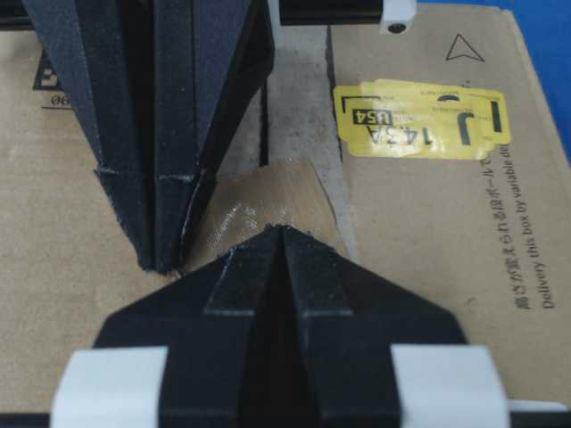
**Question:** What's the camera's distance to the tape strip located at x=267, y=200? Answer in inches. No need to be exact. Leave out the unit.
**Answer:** 7

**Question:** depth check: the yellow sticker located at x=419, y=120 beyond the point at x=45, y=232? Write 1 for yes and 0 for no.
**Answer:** 1

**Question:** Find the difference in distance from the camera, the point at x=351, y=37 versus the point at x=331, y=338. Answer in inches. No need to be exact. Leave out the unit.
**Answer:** 5

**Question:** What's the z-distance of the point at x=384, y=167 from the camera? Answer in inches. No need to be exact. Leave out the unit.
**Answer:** 7

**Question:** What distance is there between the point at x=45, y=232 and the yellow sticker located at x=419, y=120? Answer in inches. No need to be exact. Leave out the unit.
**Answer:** 5

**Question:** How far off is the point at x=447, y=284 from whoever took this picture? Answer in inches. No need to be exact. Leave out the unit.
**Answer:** 7

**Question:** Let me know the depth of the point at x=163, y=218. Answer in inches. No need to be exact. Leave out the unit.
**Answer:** 6

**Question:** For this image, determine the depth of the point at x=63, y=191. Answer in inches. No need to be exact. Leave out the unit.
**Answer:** 7

